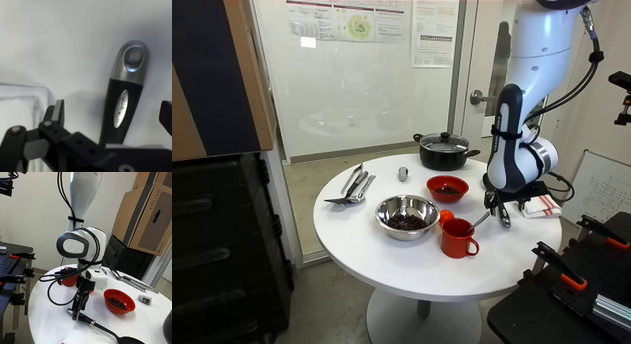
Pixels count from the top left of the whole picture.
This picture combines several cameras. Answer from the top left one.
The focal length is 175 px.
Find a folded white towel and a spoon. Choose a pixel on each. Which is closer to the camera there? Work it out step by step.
Folded white towel: pixel (4, 119), depth ≈ 17.7 cm
Spoon: pixel (127, 88), depth ≈ 15.4 cm
Compare the depths: 15.4 < 17.7
Closer: spoon
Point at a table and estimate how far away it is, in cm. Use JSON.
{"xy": [21, 47], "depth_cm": 17.7}
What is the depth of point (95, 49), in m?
0.161
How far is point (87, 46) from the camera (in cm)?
16.2
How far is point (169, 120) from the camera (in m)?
0.148
